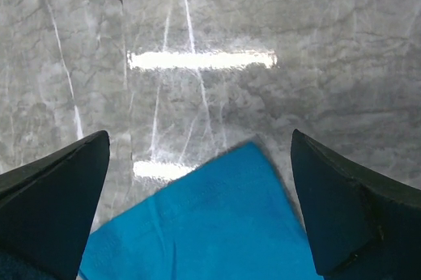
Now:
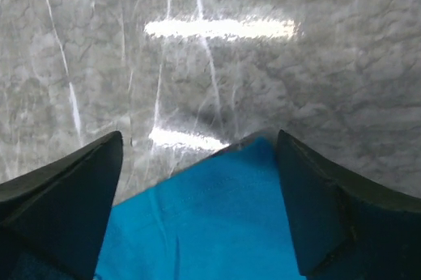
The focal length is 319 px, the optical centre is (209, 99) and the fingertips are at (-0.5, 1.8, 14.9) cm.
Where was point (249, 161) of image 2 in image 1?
[238, 166]
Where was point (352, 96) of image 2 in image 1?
[317, 107]
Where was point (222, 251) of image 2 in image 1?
[215, 251]
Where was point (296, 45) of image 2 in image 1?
[270, 68]
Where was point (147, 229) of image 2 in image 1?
[146, 236]
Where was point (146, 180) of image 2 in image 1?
[144, 191]
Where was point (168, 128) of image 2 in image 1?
[165, 142]
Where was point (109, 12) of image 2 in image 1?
[113, 44]
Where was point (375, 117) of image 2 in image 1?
[335, 123]
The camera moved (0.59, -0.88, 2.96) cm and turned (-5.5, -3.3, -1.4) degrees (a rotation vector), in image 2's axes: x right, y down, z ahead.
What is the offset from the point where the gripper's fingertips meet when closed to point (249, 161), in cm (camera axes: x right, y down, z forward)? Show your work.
In image 1: (238, 166)
Lens distortion: small
Without the rotation = (238, 166) rotated by (5.5, 3.3, 1.4) degrees = (255, 136)
Shift in y = 136 - 161 = -25 px
Pixels from centre = 136 - 99 = 37 px
Depth = (focal length × move down - pixels from centre × move ahead) / shift = (319 × (-0.88) - 37 × 2.96) / (-25) = (-280.72 - 109.52) / (-25) = -390.24 / (-25) = 15.6 cm
Right of the camera = (x - centre x) × depth / focal length = (249 - 209) × 15.6 / 319 = 2.0 cm
Down from the camera = (y - centre y) × depth / focal length = (161 - 99) × 15.6 / 319 = 3.0 cm
Offset = (right, down, depth) - fingertips = (2.0, 3.0, 15.6) - (-0.5, 1.8, 14.9) = (2.5, 1.2, 0.7) cm
Between the fingers? maybe
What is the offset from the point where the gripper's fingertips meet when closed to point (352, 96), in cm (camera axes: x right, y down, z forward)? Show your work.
In image 1: (317, 107)
Lens distortion: small
Without the rotation = (317, 107) rotated by (5.5, 3.3, 1.4) degrees = (338, 79)
Shift in y = 79 - 96 = -17 px
Pixels from centre = 79 - 99 = -20 px
Depth = (focal length × move down - pixels from centre × move ahead) / shift = (319 × (-0.88) - (-20) × 2.96) / (-17) = (-280.72 - (-59.2)) / (-17) = -221.52 / (-17) = 13.0 cm
Right of the camera = (x - centre x) × depth / focal length = (352 - 209) × 13.0 / 319 = 5.8 cm
Down from the camera = (y - centre y) × depth / focal length = (96 - 99) × 13.0 / 319 = -0.1 cm
Offset = (right, down, depth) - fingertips = (5.8, -0.1, 13.0) - (-0.5, 1.8, 14.9) = (6.3, -1.9, -1.9) cm
Between the fingers? no
